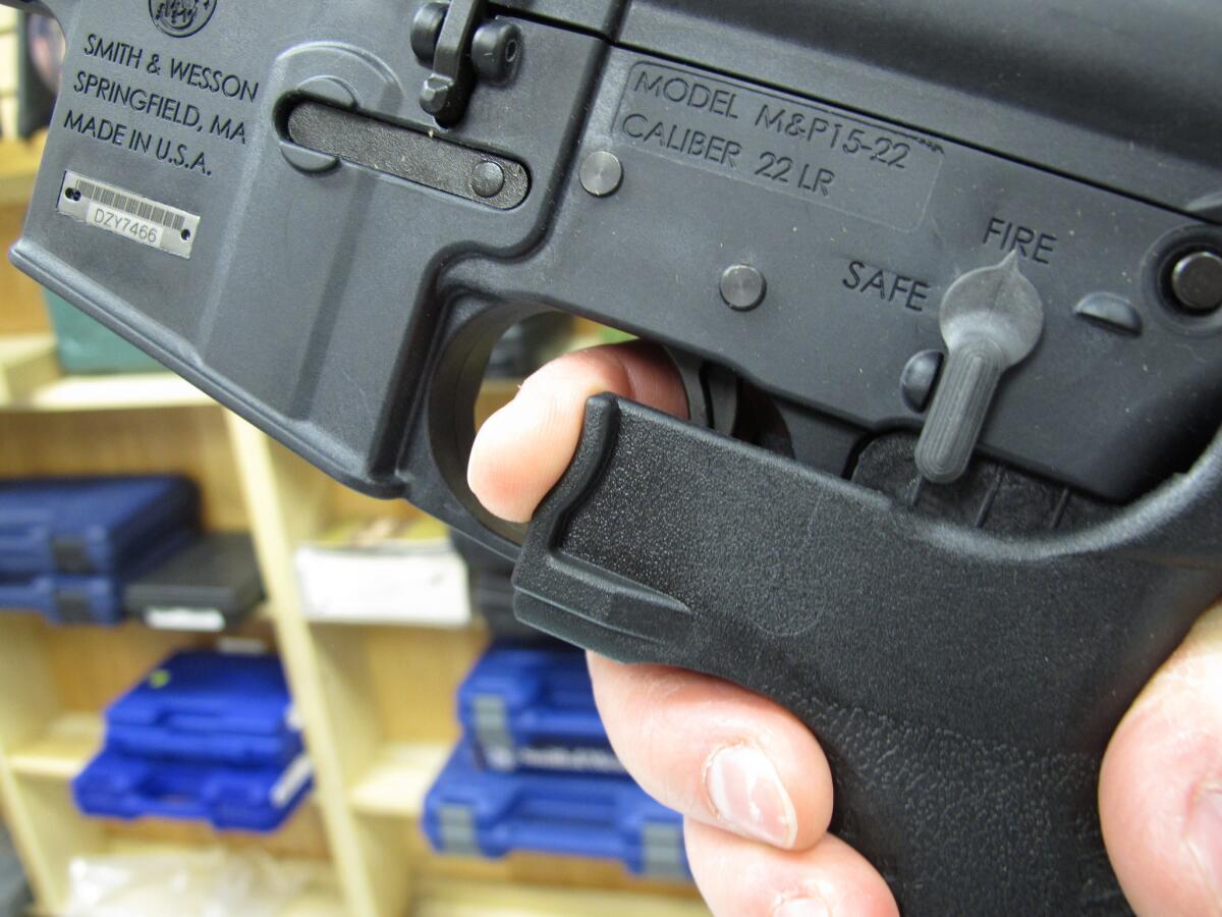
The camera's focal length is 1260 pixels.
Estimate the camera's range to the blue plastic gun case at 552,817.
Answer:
1358 mm
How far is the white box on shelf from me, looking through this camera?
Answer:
1280 mm
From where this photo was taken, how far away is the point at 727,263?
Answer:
620 mm
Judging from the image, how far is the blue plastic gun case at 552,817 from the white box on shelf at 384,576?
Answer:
325 mm
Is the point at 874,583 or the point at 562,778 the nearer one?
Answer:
the point at 874,583
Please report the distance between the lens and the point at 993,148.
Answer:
588 mm
